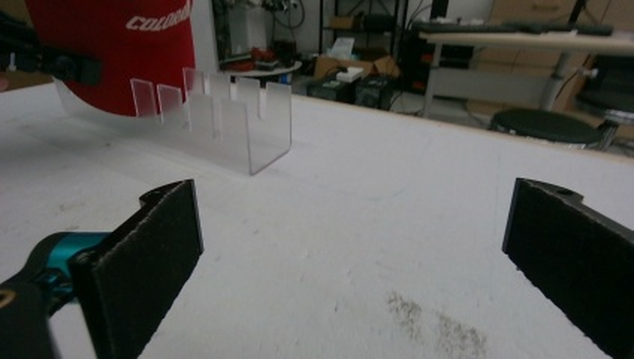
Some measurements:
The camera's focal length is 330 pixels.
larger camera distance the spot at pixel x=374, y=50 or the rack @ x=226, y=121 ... the spot at pixel x=374, y=50
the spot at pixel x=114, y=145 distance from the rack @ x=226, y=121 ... 152 millimetres
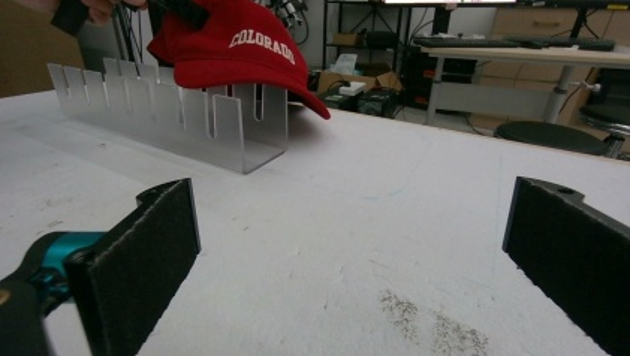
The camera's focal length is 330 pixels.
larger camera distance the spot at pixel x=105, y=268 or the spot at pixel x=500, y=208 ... the spot at pixel x=500, y=208
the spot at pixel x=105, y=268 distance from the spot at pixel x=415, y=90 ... 3002 millimetres
